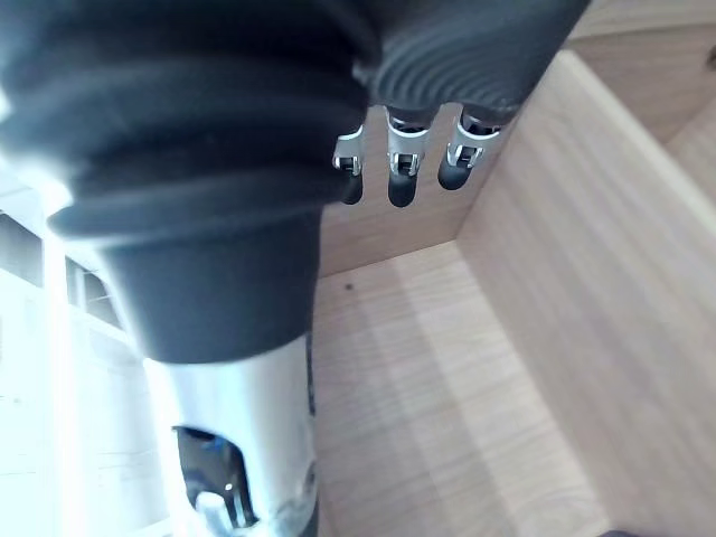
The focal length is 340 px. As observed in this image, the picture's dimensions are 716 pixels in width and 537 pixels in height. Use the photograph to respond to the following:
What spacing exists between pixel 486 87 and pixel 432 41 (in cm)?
2.4

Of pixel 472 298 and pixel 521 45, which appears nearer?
pixel 521 45

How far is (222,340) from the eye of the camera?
0.226 ft

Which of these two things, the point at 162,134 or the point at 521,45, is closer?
the point at 162,134

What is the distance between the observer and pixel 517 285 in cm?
50.3

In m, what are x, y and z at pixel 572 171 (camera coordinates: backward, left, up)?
(-0.354, -0.237, 0.116)

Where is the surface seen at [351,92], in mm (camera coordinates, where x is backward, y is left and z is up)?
(-65, -1, 36)

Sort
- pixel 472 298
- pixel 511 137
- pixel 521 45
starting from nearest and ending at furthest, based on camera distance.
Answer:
pixel 521 45 → pixel 511 137 → pixel 472 298

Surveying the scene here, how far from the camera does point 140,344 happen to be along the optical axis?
6.5 centimetres

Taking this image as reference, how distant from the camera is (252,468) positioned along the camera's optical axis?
64 millimetres

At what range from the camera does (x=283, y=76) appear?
2.05 inches

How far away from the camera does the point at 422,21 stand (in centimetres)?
6.3

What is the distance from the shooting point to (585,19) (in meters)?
0.35

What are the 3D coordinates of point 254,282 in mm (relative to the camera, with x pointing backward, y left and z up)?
(-68, 19, 0)

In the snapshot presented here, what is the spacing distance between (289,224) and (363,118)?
0.03 metres

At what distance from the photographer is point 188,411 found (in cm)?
6.5

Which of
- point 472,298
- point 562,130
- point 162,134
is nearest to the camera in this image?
point 162,134

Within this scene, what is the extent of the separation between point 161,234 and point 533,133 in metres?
0.44

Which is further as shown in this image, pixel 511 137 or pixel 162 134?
pixel 511 137

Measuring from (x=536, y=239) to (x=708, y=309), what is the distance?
0.627 feet

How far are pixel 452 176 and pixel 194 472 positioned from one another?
171mm

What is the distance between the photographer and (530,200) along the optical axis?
1.395 feet
